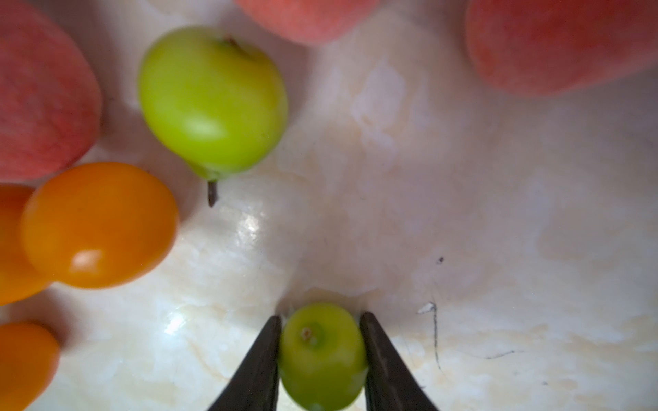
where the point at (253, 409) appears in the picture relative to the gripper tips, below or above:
Below
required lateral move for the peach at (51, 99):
Left
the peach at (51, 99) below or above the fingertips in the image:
Above
